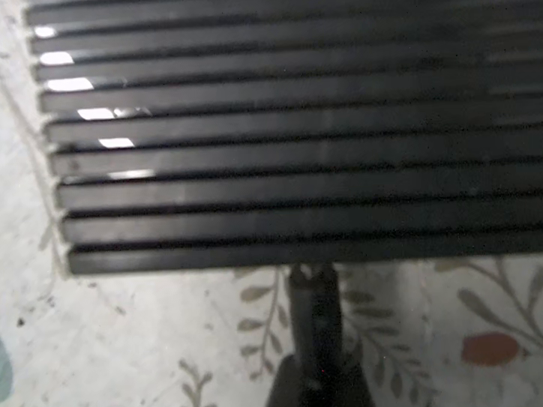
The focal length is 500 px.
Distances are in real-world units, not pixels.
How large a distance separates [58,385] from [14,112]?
0.053m

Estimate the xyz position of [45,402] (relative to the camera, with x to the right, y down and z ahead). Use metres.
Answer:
(-0.044, 0.035, 0.116)

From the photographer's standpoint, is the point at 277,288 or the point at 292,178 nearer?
the point at 292,178

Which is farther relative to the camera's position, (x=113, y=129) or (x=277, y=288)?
(x=277, y=288)

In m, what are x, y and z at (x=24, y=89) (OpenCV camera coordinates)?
(-0.042, -0.019, 0.089)

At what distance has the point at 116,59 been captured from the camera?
2.29 inches

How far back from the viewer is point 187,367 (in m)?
0.109

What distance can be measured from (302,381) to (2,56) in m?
0.071

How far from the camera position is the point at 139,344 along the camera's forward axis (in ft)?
0.354

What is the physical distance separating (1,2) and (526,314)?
0.105m

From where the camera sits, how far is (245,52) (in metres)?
0.056

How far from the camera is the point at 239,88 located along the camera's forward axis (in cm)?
5.7

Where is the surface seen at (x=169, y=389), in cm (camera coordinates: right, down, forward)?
(-1.9, 3.3, 11.1)

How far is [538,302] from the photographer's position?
0.094m

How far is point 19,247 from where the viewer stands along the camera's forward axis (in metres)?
0.102

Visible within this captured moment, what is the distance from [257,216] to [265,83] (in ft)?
0.050

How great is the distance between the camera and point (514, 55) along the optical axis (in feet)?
0.169

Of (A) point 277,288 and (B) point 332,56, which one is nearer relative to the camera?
(B) point 332,56

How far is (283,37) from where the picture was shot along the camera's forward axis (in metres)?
0.055

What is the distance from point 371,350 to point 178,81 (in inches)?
2.59

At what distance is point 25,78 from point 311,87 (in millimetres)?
57
